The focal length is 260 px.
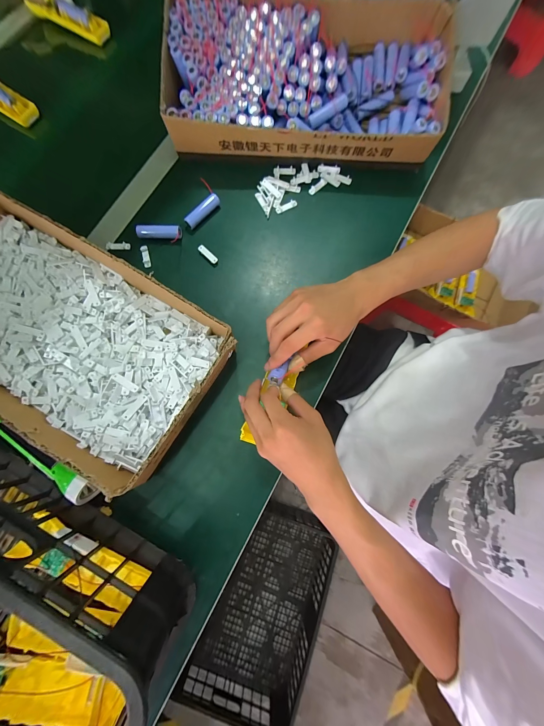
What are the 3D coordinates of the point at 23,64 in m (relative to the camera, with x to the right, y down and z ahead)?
(-0.426, -0.511, 0.446)

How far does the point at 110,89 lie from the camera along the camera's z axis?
0.51 m

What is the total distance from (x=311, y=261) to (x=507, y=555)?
403 millimetres

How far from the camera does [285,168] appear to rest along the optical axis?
436 millimetres

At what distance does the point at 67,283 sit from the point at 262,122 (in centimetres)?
35.8

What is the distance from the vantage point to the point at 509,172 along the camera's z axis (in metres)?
1.43

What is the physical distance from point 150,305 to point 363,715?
1.50 metres

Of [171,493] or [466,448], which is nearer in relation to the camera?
[466,448]

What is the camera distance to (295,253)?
1.396 feet

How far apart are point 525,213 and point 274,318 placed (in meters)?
0.33

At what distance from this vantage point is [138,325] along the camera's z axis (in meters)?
0.37

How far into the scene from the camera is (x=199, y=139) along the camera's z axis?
396mm

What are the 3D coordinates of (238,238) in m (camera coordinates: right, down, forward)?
(-0.053, -0.198, 0.416)

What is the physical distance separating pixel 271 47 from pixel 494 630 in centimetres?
74.1

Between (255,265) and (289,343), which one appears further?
(255,265)

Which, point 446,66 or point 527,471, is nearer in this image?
point 527,471

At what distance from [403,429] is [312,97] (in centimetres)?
53.0

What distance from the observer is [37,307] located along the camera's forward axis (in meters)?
0.36

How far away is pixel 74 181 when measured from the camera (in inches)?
21.22

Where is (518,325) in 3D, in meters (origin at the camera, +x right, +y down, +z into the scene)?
(0.323, -0.049, 0.341)

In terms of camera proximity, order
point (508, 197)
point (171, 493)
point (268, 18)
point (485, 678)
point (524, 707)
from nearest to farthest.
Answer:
point (524, 707) < point (485, 678) < point (171, 493) < point (268, 18) < point (508, 197)

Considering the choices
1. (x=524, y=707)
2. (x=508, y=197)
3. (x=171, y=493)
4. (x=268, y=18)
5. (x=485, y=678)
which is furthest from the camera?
(x=508, y=197)

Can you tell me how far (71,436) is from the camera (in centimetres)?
31.5
